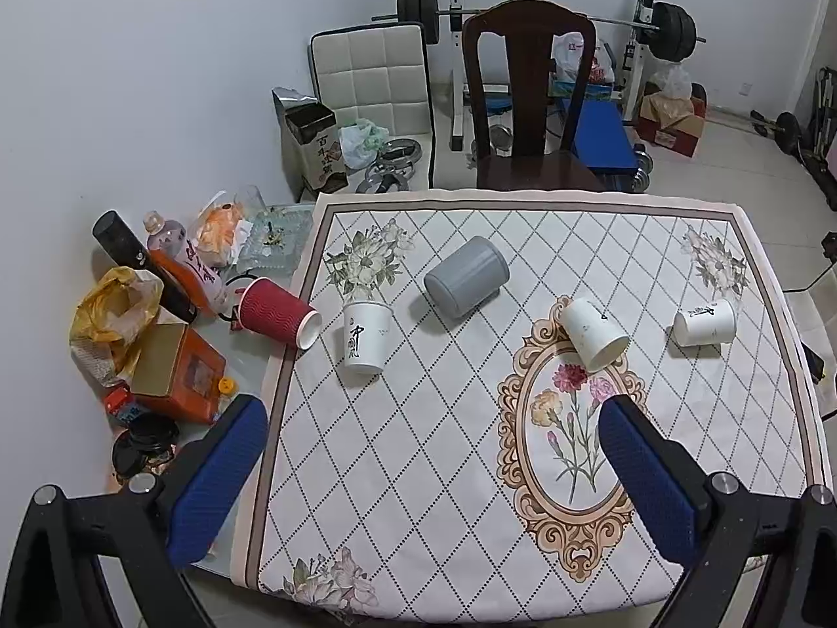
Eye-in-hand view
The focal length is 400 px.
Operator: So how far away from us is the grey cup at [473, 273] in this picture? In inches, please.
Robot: 21.5 in
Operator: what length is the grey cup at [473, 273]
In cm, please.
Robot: 11.6 cm
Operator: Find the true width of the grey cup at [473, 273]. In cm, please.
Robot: 7.8 cm
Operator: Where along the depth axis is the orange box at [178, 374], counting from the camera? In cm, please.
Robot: 45.0 cm
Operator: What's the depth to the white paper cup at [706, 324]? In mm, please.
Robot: 479 mm
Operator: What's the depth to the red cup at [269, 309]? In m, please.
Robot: 0.542 m
